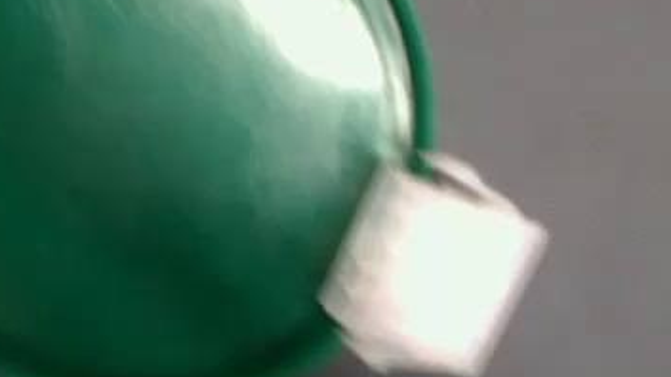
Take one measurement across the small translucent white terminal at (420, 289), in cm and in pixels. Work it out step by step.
Actual span ≈ 3.2 cm
Endpoints: (381, 369), (477, 177)
Span in the image = sqrt((477 - 381)^2 + (369 - 177)^2) = 215 px
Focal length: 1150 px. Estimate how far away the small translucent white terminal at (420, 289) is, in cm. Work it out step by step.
Depth = focal length * actual span / span in the image = 1150 * 3.2 / 215 = 17.1 cm
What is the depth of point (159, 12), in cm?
17.0
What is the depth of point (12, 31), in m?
0.17
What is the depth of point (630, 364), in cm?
18.4
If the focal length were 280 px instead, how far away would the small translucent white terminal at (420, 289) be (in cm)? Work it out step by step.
Depth = focal length * actual span / span in the image = 280 * 3.2 / 215 = 4.2 cm
